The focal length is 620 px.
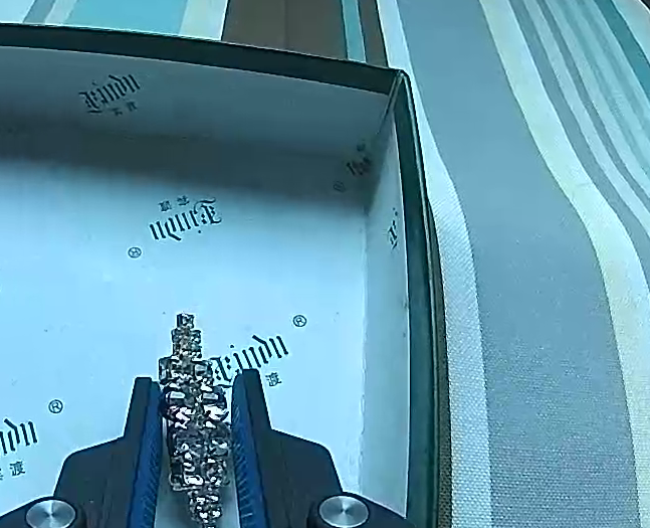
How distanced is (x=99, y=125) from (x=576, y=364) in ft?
0.488

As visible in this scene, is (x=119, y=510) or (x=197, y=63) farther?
(x=197, y=63)

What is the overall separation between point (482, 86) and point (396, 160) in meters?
0.118

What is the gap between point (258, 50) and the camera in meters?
0.149

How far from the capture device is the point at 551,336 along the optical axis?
16.2cm

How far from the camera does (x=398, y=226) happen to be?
14.0 cm

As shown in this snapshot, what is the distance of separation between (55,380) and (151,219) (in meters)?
0.049

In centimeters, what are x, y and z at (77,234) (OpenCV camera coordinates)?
(-6.2, -0.7, 14.7)

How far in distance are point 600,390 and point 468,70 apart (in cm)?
14.9

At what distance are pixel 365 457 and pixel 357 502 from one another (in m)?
0.045

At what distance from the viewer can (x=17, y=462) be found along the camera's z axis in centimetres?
11.3

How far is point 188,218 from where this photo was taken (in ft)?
0.511

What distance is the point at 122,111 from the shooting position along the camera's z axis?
0.159m

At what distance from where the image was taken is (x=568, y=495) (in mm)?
137

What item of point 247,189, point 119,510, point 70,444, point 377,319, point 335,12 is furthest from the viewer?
point 335,12

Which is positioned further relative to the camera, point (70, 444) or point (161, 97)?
point (161, 97)

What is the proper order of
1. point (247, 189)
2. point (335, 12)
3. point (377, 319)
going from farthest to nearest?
point (335, 12) > point (247, 189) > point (377, 319)

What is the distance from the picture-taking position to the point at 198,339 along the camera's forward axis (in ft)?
0.442

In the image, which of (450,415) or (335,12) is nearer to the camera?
(450,415)

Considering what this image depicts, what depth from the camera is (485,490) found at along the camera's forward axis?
134 mm

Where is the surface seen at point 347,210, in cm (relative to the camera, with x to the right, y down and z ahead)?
(0.6, -1.4, 16.7)

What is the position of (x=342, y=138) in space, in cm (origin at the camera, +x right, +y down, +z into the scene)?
(0.5, -3.4, 16.5)

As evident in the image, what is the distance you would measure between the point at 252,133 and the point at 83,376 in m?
0.079
